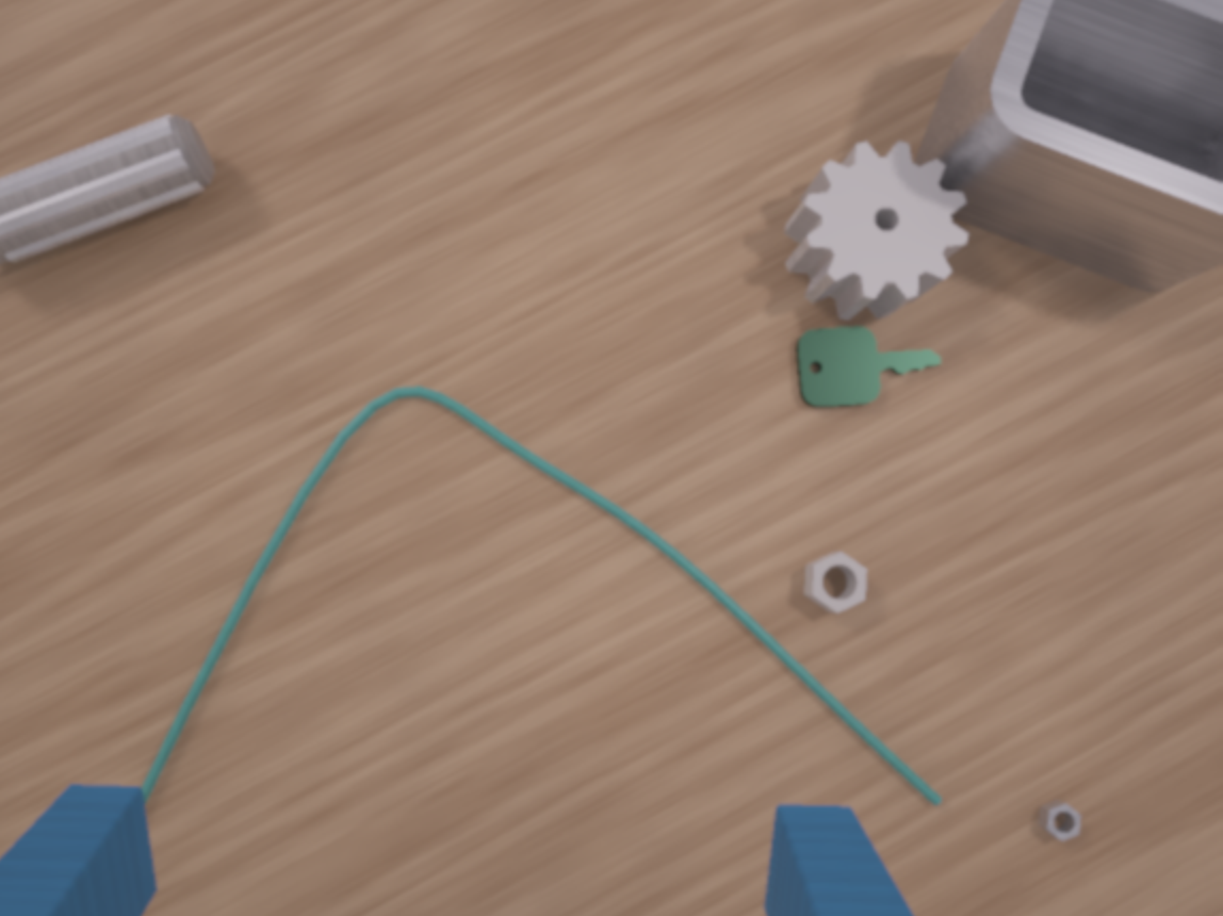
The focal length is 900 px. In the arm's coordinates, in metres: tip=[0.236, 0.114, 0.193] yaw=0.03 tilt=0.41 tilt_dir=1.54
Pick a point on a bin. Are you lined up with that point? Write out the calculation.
Bin: pixel (1104, 86)
Going straight down, the gripper lands at: (503, 675)
Gap right in the image ≈ 0.185 m
Gap up in the image ≈ 0.190 m
Image right, in the arm's axes = (cos(yaw), sin(yaw)) = (cos(0.03), sin(0.03)) = (1.000, 0.030)
Image up, in the arm's axes = (-sin(yaw), cos(yaw)) = (-0.030, 1.000)
Move = gap right * image right + gap up * image up = 0.185 * (1.000, 0.030) + 0.190 * (-0.030, 1.000) = (0.179, 0.196) m
Goal = tip + move = (0.236, 0.114) + (0.179, 0.196) = (0.415, 0.310) m
Distance to move = sqrt(0.179^2 + 0.196^2) = 0.265 m
Lined up (within 0.02 m)? 0.265 >= 0.02, so no
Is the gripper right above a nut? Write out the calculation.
Nut: pixel (853, 578)
Going straight down, the gripper lands at: (503, 675)
Gap right in the image ≈ 0.107 m
Gap up in the image ≈ 0.033 m
Image right, in the arm's axes = (cos(yaw), sin(yaw)) = (cos(0.03), sin(0.03)) = (1.000, 0.030)
Image up, in the arm's axes = (-sin(yaw), cos(yaw)) = (-0.030, 1.000)
Move = gap right * image right + gap up * image up = 0.107 * (1.000, 0.030) + 0.033 * (-0.030, 1.000) = (0.106, 0.036) m
Goal = tip + move = (0.236, 0.114) + (0.106, 0.036) = (0.342, 0.150) m
Distance to move = sqrt(0.106^2 + 0.036^2) = 0.112 m
Lined up (within 0.02 m)? 0.112 >= 0.02, so no
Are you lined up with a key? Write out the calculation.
Key: pixel (849, 365)
Going straight down, the gripper lands at: (503, 675)
Gap right in the image ≈ 0.106 m
Gap up in the image ≈ 0.100 m
Image right, in the arm's axes = (cos(yaw), sin(yaw)) = (cos(0.03), sin(0.03)) = (1.000, 0.030)
Image up, in the arm's axes = (-sin(yaw), cos(yaw)) = (-0.030, 1.000)
Move = gap right * image right + gap up * image up = 0.106 * (1.000, 0.030) + 0.100 * (-0.030, 1.000) = (0.103, 0.103) m
Goal = tip + move = (0.236, 0.114) + (0.103, 0.103) = (0.339, 0.217) m
Distance to move = sqrt(0.103^2 + 0.103^2) = 0.146 m
Lined up (within 0.02 m)? 0.146 >= 0.02, so no
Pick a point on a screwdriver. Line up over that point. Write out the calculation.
Screwdriver: pixel (67, 197)
Going straight down, the gripper lands at: (503, 675)
Gap right in the image ≈ -0.132 m
Gap up in the image ≈ 0.139 m
Image right, in the arm's axes = (cos(yaw), sin(yaw)) = (cos(0.03), sin(0.03)) = (1.000, 0.030)
Image up, in the arm's axes = (-sin(yaw), cos(yaw)) = (-0.030, 1.000)
Move = gap right * image right + gap up * image up = -0.132 * (1.000, 0.030) + 0.139 * (-0.030, 1.000) = (-0.136, 0.135) m
Goal = tip + move = (0.236, 0.114) + (-0.136, 0.135) = (0.100, 0.249) m
Distance to move = sqrt((-0.136)^2 + 0.135^2) = 0.192 m
Lined up to begin with (within 0.02 m)? 0.192 >= 0.02, so no
